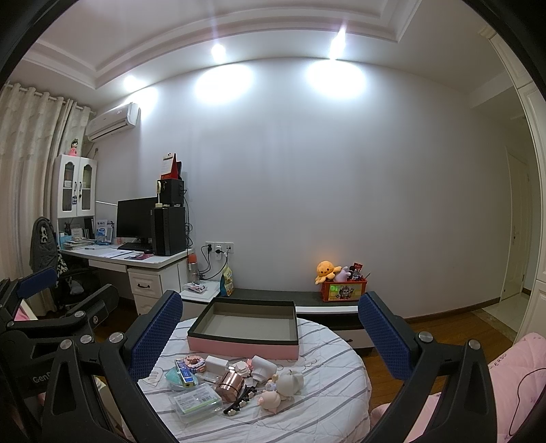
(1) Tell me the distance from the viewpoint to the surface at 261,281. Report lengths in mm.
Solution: I'd say 1693 mm.
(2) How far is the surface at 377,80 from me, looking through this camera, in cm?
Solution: Around 141.0 cm.
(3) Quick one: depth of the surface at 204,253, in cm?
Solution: Around 171.4 cm.
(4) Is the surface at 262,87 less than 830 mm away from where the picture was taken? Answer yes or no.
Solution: No.
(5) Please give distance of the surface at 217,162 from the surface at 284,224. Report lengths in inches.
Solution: Roughly 29.8 in in a straight line.
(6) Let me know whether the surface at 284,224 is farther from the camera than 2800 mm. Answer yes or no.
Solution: No.
